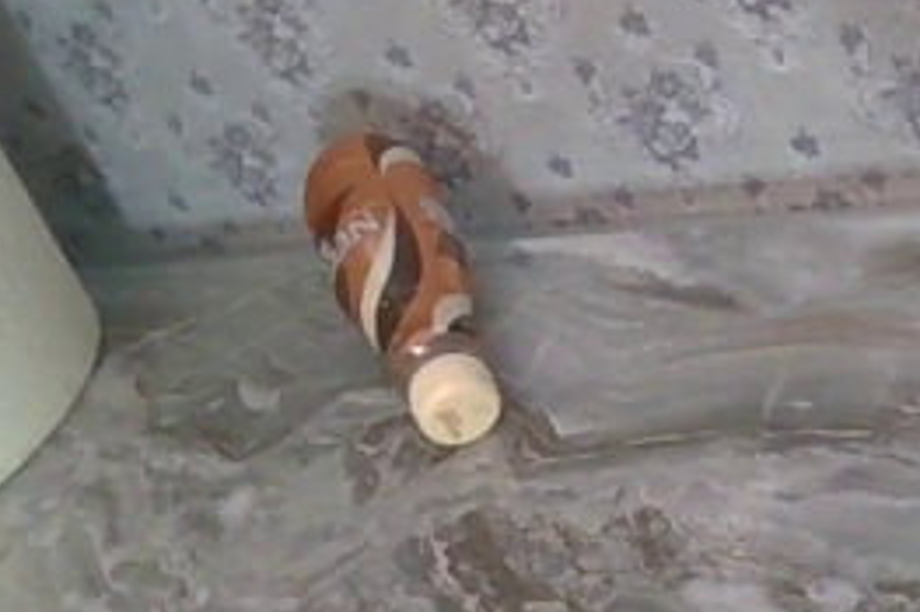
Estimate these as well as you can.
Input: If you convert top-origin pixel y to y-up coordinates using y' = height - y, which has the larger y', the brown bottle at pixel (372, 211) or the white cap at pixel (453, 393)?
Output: The brown bottle
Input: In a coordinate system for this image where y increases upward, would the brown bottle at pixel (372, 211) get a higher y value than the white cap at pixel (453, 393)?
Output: Yes
